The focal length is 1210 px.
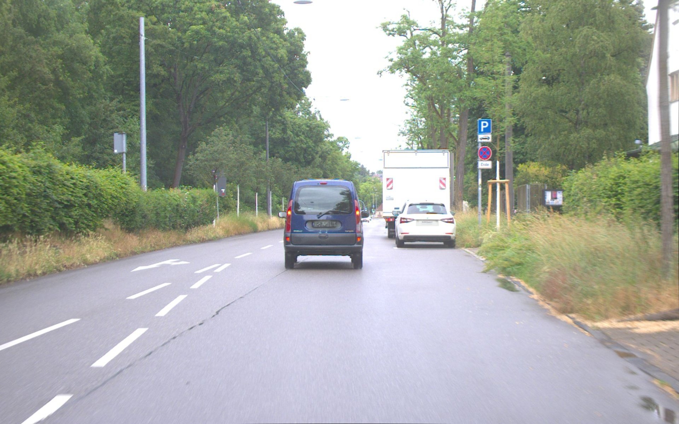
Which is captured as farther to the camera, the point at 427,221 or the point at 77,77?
the point at 77,77

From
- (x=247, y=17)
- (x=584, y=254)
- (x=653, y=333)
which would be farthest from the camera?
(x=247, y=17)

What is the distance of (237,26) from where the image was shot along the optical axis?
240ft

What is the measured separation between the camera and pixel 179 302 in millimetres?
16878

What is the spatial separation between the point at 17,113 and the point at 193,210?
283 inches

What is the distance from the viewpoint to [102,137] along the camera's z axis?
211 ft

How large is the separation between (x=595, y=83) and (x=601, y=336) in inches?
1884

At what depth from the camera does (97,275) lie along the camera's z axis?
77.1 ft

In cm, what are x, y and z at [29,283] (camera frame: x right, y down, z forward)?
(-542, 132, 2134)

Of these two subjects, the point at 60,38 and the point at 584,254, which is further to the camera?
the point at 60,38

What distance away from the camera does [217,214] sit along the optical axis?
4885cm

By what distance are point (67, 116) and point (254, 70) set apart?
19.1m

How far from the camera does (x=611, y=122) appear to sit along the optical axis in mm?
58002

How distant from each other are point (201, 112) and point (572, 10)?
2983 cm

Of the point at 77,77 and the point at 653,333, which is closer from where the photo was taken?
the point at 653,333

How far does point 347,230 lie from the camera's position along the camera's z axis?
78.0 feet

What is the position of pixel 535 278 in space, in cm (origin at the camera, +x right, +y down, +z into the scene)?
(334, 119, 2039)

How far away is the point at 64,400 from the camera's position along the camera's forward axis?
8.84 m

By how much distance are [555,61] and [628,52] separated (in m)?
3.64

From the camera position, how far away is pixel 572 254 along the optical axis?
675 inches

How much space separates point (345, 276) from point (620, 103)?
122ft

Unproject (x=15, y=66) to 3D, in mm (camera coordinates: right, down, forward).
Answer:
(-12524, -5475, 47212)

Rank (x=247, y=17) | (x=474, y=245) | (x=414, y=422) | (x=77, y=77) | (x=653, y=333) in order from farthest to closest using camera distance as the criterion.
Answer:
(x=247, y=17)
(x=77, y=77)
(x=474, y=245)
(x=653, y=333)
(x=414, y=422)
